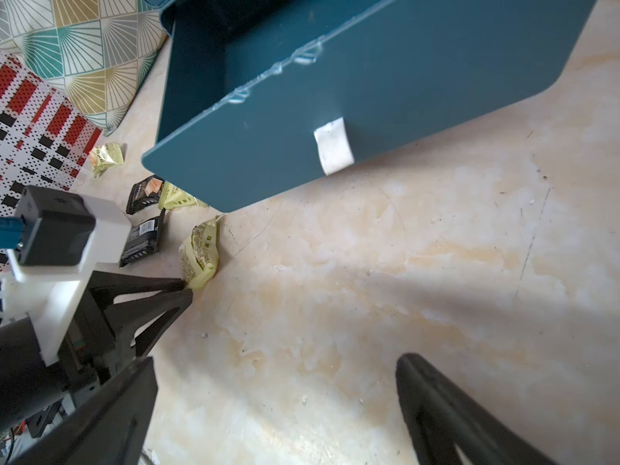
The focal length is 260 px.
forward reach from fingertips to the yellow packet seen at column 199, row 252 = 16.7 cm
the yellow packet seen at column 199, row 252 left/right of gripper = left
